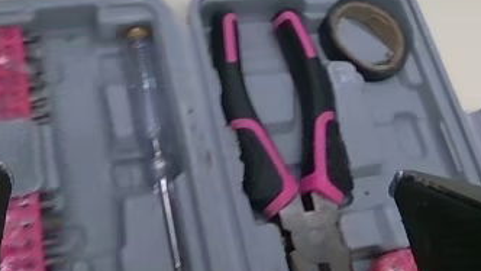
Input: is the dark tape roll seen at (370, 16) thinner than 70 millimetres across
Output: yes
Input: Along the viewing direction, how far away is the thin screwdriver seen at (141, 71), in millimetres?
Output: 255 millimetres
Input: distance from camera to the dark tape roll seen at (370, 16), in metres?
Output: 0.287 metres
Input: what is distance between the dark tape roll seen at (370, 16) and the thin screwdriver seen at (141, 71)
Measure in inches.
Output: 4.9 inches
